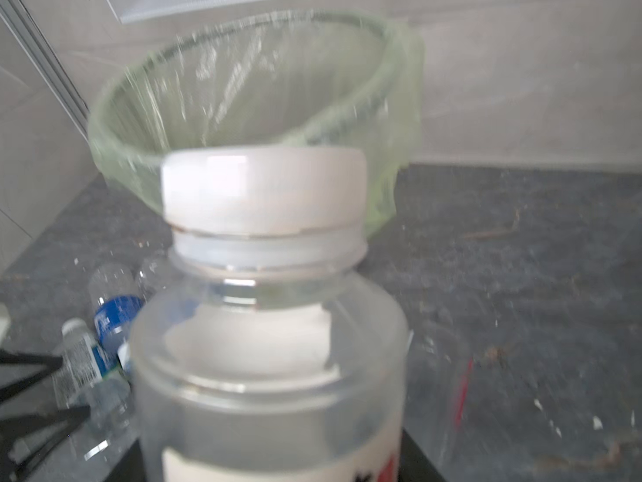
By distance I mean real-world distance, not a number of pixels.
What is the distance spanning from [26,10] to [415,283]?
0.897 metres

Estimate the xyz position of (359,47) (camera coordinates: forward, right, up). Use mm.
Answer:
(297, 35, 178)

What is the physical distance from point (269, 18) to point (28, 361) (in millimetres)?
449

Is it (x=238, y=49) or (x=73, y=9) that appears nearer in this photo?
(x=238, y=49)

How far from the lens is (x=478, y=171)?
1.882ft

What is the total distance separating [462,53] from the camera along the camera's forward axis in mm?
490

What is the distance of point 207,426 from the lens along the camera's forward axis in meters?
0.046

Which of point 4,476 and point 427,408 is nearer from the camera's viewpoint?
point 4,476

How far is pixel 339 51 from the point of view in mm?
322

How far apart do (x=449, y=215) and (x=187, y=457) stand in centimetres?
52.5

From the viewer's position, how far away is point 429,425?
33.3 centimetres

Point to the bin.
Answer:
(254, 79)

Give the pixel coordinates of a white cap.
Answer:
(266,192)

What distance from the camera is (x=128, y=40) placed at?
539mm

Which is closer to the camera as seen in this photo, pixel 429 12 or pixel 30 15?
pixel 429 12

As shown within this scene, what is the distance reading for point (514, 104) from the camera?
53.3 centimetres

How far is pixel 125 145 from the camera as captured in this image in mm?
191

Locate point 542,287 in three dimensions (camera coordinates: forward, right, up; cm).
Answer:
(43.0, 28.4, -5.7)

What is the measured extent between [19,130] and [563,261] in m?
1.024
